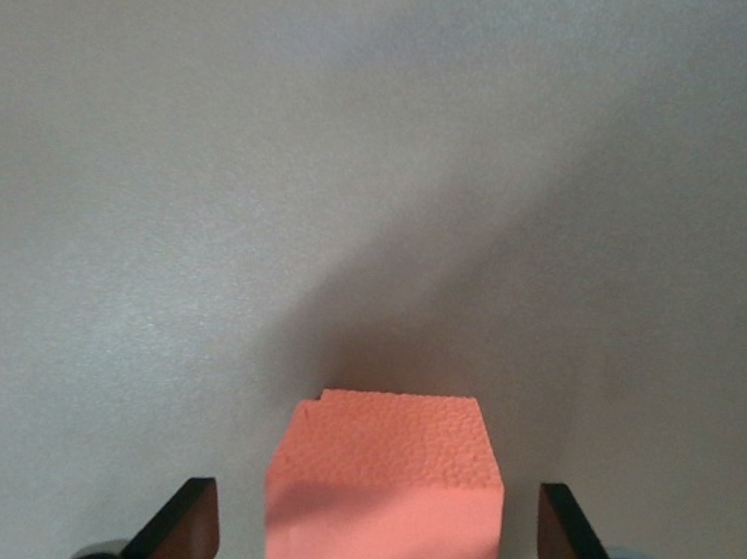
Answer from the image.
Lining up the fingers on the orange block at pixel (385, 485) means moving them 4 mm right and 21 mm up.
